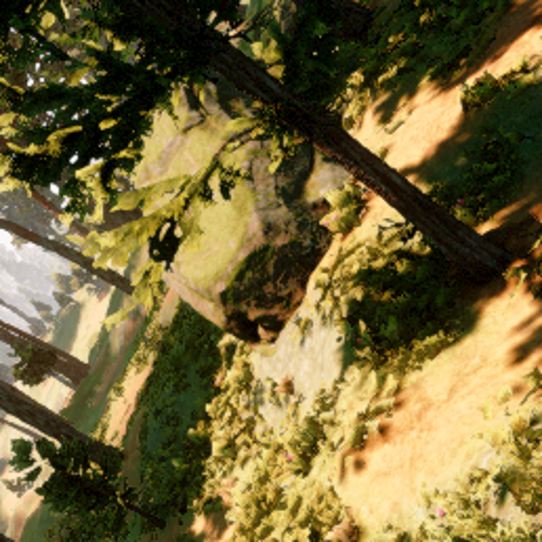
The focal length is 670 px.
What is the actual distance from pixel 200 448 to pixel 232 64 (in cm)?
869

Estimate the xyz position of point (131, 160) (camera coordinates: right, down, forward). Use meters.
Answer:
(-1.38, -1.04, 6.62)

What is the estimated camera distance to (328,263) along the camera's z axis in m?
10.2

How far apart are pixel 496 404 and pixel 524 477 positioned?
1.56m

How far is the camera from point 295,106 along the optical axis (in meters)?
6.98

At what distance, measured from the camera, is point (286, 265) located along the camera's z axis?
10.6 meters

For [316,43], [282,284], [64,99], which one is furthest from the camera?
[282,284]

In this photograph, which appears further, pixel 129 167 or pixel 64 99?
pixel 129 167

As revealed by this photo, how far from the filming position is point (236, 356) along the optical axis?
13.6 m

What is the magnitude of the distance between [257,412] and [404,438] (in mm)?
5368

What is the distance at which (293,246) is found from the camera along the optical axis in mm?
10485

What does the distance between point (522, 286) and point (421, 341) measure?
103 cm

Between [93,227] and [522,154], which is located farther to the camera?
[93,227]

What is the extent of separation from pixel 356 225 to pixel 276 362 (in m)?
2.70

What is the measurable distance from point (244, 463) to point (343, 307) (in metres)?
4.08

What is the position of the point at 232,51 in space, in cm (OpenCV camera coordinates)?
(-44, -197, 677)

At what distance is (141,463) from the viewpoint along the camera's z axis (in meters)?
16.4

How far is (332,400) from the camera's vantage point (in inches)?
324

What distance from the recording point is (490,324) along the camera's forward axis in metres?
7.28

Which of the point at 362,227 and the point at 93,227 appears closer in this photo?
the point at 362,227

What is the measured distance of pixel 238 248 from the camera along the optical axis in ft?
34.8

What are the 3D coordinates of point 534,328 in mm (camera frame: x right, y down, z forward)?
(2282, 595, 6775)

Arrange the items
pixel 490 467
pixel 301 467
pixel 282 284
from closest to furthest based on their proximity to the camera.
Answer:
pixel 490 467 < pixel 301 467 < pixel 282 284
